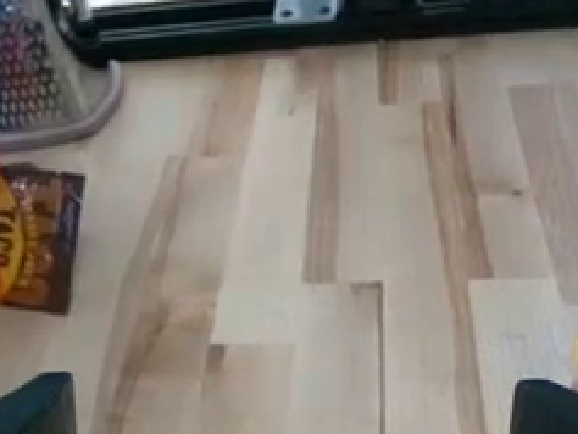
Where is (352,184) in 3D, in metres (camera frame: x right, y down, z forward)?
(0.038, -0.020, 0.496)

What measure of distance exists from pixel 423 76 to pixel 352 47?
0.241 feet

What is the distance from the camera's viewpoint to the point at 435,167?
502 millimetres

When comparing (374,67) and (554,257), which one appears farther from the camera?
(374,67)

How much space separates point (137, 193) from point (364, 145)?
0.498ft

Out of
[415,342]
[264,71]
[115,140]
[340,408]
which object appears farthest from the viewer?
[264,71]

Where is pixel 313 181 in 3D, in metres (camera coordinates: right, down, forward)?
(0.014, -0.021, 0.503)

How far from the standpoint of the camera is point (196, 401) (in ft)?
1.219

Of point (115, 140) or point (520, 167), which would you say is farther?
point (115, 140)

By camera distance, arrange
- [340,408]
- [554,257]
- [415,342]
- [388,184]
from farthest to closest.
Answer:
[388,184], [554,257], [415,342], [340,408]

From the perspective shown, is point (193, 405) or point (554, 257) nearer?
point (193, 405)

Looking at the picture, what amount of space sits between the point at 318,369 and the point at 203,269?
0.101 m

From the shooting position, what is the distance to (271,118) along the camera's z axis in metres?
0.567

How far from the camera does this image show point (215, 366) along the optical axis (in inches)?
15.26

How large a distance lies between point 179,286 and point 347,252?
0.314 ft

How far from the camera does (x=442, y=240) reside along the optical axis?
447 millimetres

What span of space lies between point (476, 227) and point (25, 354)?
257 mm

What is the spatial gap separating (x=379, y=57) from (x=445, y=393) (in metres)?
0.329

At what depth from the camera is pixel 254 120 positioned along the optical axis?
56.7 centimetres

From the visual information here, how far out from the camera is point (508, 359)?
375 millimetres

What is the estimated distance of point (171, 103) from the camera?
1.964 ft

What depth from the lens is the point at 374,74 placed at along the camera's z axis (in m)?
0.602

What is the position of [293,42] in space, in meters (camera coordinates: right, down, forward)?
(0.002, -0.138, 0.646)
